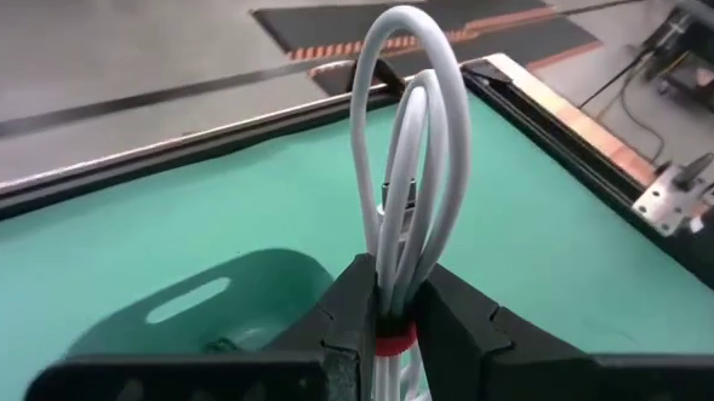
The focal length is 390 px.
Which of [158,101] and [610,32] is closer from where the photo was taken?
[158,101]

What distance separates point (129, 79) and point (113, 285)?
1659mm

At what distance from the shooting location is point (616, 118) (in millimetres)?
2447

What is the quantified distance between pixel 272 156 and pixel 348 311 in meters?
0.34

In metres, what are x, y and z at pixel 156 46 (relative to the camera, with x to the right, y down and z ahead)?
(-0.926, -0.712, 1.813)

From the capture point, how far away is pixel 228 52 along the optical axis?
6.298ft

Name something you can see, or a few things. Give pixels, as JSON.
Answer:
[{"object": "red tie", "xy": [394, 343]}]

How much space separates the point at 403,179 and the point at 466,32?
285.2cm

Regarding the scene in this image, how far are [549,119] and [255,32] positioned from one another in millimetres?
1914

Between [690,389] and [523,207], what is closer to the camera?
[690,389]

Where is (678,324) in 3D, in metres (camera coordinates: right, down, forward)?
(0.324, 0.125, 0.389)

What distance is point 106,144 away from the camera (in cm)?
141.0

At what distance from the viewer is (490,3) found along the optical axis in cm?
309.6

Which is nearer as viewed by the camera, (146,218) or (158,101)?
(146,218)

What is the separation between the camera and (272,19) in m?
2.20

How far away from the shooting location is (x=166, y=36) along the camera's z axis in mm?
1879

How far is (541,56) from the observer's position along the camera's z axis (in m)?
2.68

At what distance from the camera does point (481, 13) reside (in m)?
2.90
